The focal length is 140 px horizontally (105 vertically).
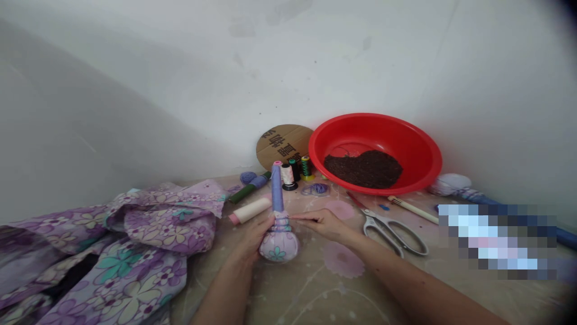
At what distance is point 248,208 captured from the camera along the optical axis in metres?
0.405

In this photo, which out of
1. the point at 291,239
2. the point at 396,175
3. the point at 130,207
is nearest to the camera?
the point at 291,239

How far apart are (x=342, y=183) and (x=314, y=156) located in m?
0.136

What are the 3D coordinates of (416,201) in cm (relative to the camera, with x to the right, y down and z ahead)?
(38.3, 15.4, 40.6)

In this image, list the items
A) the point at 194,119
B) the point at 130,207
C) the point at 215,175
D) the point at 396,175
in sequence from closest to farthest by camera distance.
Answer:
the point at 130,207 < the point at 396,175 < the point at 194,119 < the point at 215,175

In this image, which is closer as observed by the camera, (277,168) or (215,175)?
(277,168)

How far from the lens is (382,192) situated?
39.4 centimetres

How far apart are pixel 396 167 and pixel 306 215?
1.466 ft

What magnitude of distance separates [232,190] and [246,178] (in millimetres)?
87

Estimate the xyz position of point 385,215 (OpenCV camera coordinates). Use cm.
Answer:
(26.5, 18.8, 36.8)

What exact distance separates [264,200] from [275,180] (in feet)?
0.387

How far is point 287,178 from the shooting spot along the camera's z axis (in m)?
0.509

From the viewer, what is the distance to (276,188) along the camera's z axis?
0.366 meters

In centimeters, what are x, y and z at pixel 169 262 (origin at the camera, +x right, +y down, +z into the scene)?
(-22.5, 26.5, 27.7)

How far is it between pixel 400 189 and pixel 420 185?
0.218 ft

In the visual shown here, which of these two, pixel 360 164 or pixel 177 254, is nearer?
pixel 177 254

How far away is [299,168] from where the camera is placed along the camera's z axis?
0.578 metres

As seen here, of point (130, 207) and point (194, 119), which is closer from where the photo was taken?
point (130, 207)

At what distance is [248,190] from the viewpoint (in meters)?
0.509

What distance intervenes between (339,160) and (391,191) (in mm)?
229

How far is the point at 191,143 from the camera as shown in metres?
0.601

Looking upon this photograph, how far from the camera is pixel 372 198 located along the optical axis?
440 mm

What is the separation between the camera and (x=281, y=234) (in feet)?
0.921
